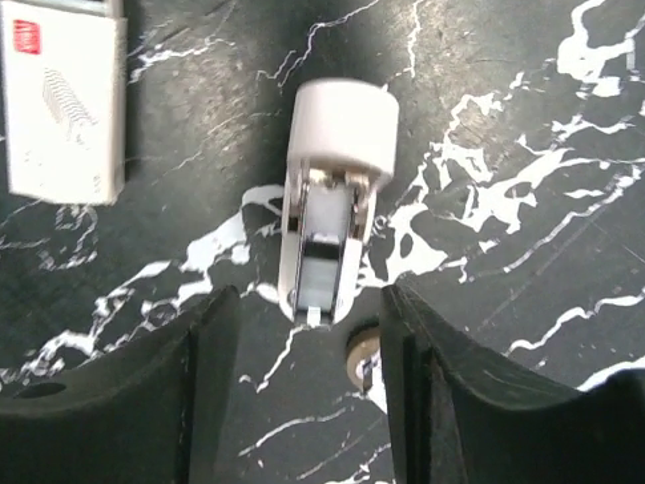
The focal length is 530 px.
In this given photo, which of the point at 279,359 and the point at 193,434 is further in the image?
the point at 279,359

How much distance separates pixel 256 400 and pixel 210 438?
0.363 feet

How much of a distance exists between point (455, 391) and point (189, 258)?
13.7 cm

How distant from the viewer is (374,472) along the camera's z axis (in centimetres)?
24.0

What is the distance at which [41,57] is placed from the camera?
0.142m

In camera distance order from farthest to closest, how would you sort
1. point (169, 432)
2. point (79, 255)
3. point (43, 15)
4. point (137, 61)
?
point (79, 255), point (137, 61), point (43, 15), point (169, 432)

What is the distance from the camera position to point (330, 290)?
0.178 metres

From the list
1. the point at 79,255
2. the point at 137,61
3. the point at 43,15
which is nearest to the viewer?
the point at 43,15

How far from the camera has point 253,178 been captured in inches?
6.96

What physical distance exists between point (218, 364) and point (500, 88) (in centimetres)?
11.7

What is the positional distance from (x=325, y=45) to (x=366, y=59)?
0.013 meters

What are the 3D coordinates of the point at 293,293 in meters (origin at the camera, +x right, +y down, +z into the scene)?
(-0.010, 0.018, 0.182)

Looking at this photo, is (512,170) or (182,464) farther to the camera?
(512,170)

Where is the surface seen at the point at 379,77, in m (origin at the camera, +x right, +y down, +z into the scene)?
(0.018, -0.051, 0.161)

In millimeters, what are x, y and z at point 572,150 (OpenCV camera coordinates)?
(83, -30, 169)

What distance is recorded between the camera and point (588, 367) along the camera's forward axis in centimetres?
21.0

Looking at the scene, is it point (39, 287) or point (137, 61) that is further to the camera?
point (39, 287)

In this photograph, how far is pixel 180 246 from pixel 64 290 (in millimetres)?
50

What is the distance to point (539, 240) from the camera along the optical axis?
0.605 feet

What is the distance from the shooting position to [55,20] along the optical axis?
0.138m

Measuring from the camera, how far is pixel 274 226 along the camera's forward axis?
18.5cm

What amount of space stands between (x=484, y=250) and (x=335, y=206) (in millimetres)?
59

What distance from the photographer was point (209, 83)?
163mm
